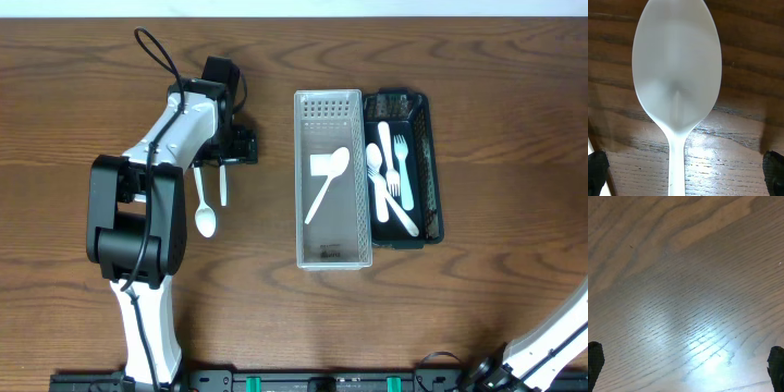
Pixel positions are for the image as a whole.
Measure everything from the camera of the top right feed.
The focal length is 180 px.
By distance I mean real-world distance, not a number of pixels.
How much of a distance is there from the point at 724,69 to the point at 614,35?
0.053 meters

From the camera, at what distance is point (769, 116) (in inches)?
3.66

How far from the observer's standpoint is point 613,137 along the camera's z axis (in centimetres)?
10.0

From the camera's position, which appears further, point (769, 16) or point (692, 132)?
point (692, 132)

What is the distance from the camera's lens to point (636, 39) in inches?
2.81

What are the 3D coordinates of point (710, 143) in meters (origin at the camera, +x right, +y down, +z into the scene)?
(0.013, 0.025, 0.100)

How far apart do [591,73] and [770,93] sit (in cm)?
8.9

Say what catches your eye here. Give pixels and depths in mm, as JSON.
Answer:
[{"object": "spoon", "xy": [676, 70], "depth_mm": 80}]

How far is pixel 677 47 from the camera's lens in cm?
7.5

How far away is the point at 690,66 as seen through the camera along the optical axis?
0.258 feet

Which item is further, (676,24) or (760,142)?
(760,142)

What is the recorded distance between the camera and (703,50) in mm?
75

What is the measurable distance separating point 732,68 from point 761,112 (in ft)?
0.093

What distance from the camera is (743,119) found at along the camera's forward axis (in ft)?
0.308

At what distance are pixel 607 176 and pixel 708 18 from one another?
0.356 ft

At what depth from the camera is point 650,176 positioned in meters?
0.110

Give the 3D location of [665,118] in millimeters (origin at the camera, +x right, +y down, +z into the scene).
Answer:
(-10, 10, 86)
